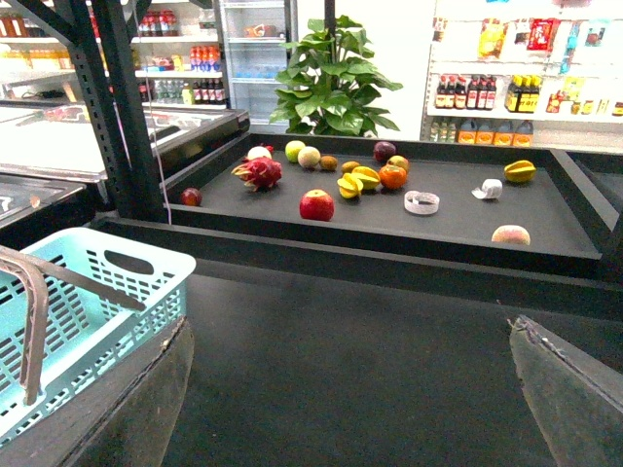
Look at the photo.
* **the red apple near column 317, row 204 camera depth:** 102.1 centimetres
* **depth of the dragon fruit near column 258, row 172:** 119.8 centimetres
* **the mango near column 519, row 170 → the orange fruit near column 394, row 177 length:** 40.5 centimetres
* **which nearer the peachy fruit near column 511, row 234 or the white tape roll near column 421, row 202:** The peachy fruit
